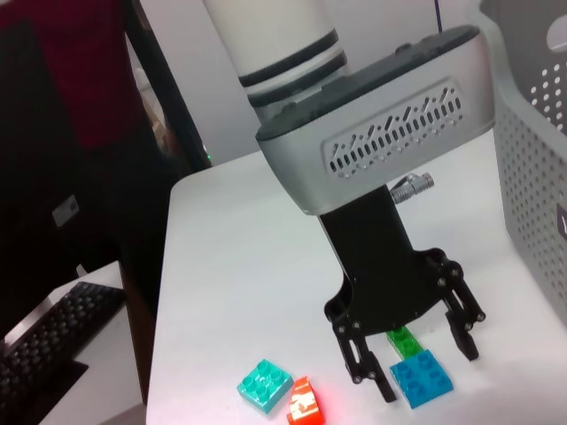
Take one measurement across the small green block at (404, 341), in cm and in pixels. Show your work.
Actual size ≈ 1.6 cm
Endpoints: (395, 348), (413, 335)
Apparent size = sqrt((413 - 395)^2 + (348 - 335)^2) = 22 px
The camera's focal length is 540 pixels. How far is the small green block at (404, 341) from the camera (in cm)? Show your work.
Depth = focal length * actual size / apparent size = 540 * 1.6 / 22 = 39.3 cm
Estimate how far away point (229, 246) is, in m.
0.564
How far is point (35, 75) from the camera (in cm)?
74.0
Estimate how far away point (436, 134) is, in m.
0.240
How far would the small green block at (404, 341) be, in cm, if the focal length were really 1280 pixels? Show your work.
Depth = focal length * actual size / apparent size = 1280 * 1.6 / 22 = 93.1 cm
